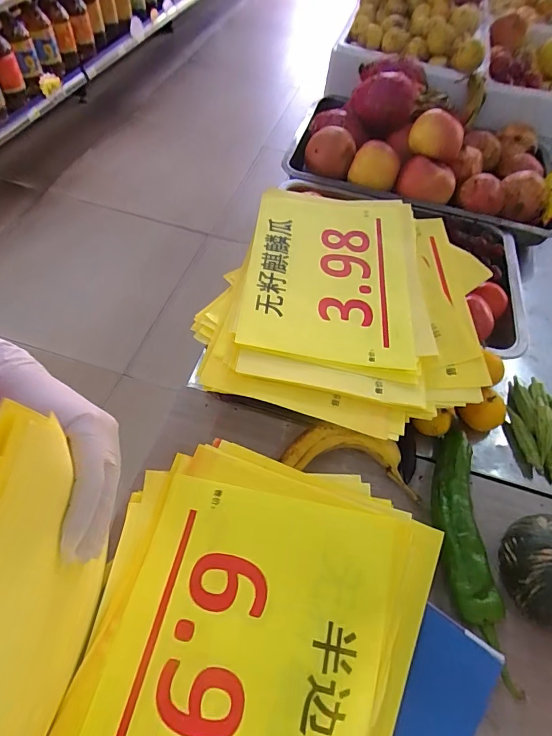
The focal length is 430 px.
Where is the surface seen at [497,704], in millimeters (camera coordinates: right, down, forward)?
(197, 299, 381)

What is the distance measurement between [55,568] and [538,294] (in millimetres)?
769

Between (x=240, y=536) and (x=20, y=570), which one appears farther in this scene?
(x=240, y=536)

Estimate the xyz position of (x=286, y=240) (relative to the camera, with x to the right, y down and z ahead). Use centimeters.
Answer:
(1.4, -17.8, 59.9)

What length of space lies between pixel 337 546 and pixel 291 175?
2.047ft

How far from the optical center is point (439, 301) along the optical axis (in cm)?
57.2

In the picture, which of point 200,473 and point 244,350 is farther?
point 244,350

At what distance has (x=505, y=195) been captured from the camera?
745mm

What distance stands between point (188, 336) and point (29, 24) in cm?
156.9

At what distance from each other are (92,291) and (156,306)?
309 mm

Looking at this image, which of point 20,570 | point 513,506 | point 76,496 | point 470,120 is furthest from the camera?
point 470,120

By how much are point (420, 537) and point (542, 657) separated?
0.178 meters

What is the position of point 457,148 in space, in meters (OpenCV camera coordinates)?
(0.325, -0.393, 0.766)

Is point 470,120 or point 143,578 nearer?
point 143,578

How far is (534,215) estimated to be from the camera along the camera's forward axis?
0.771m

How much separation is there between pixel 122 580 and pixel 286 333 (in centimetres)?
29.9

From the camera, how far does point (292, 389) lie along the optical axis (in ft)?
1.526

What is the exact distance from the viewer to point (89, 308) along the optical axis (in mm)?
2140

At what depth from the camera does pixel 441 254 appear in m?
0.609

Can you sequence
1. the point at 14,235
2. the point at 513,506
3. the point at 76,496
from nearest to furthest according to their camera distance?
the point at 76,496, the point at 513,506, the point at 14,235

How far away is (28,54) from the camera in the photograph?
6.387 feet

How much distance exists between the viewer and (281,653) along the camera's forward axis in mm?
346

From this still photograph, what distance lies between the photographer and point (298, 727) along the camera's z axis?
1.049ft
